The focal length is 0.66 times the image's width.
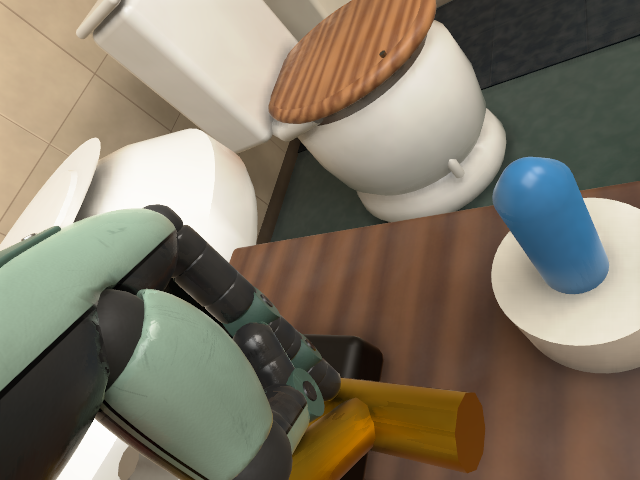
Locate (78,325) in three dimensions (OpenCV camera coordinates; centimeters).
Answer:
(-3.6, 1.3, 6.4)

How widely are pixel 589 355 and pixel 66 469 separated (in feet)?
1.42

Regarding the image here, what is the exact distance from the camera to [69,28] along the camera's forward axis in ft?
4.49

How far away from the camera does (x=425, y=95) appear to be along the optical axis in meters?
1.06

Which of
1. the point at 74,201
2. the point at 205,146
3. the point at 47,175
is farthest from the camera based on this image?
the point at 47,175

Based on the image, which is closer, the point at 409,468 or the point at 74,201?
the point at 409,468

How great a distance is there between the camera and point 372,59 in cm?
101.1

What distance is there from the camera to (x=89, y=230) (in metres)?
0.09

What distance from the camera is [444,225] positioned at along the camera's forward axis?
28.9 cm

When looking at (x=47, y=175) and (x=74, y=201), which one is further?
(x=47, y=175)

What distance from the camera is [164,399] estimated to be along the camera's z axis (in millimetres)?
71

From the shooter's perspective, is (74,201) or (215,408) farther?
(74,201)

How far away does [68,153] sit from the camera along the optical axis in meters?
1.32

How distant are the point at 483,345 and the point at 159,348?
0.20 meters

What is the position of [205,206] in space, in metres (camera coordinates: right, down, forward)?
(-0.134, -0.039, 0.499)

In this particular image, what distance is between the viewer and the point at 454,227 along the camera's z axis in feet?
0.93

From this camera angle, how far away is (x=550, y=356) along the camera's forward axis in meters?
0.20

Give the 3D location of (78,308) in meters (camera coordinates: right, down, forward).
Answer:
(-0.037, 0.011, 0.066)

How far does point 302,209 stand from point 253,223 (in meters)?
1.33

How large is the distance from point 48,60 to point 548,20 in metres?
1.65

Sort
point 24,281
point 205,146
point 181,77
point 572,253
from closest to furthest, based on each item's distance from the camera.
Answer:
point 24,281 < point 572,253 < point 205,146 < point 181,77

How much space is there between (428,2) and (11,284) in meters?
1.12

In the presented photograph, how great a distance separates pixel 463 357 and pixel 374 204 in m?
1.25
